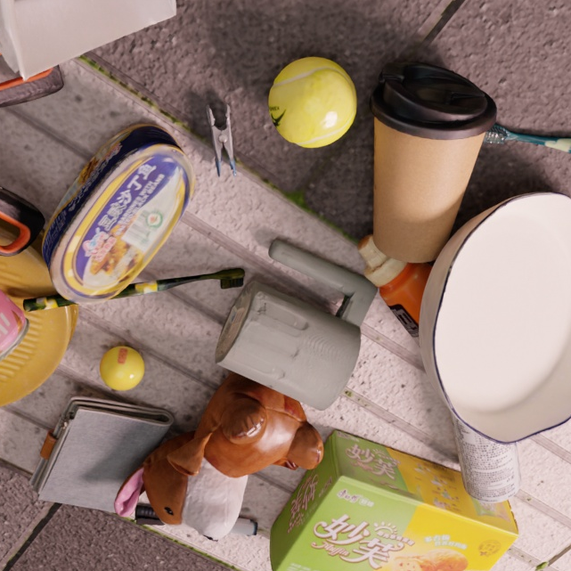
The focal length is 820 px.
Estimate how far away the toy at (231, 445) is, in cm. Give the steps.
Endpoints: (292, 398), (168, 525)
Actual size ≈ 16.7 cm
Size in pixels = √((292 − 168)² + (525 − 398)²) = 177 px
Depth = focal length × actual size ÷ size in pixels = 820 × 16.7 ÷ 177 = 77.4 cm
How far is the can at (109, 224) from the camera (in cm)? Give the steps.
Endpoints: (170, 134), (59, 294)
Actual size ≈ 15.1 cm
Size in pixels = √((170 − 59)² + (294 − 134)²) = 195 px
Depth = focal length × actual size ÷ size in pixels = 820 × 15.1 ÷ 195 = 63.5 cm
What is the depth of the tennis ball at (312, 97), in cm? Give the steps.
Endpoints: (312, 56), (312, 148)
Actual size ≈ 6.8 cm
Size in pixels = 148 − 56 = 92 px
Depth = focal length × actual size ÷ size in pixels = 820 × 6.8 ÷ 92 = 60.6 cm
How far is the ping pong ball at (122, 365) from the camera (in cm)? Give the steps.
Endpoints: (98, 368), (145, 368)
Actual size ≈ 4.2 cm
Size in pixels = 145 − 98 = 47 px
Depth = focal length × actual size ÷ size in pixels = 820 × 4.2 ÷ 47 = 73.3 cm
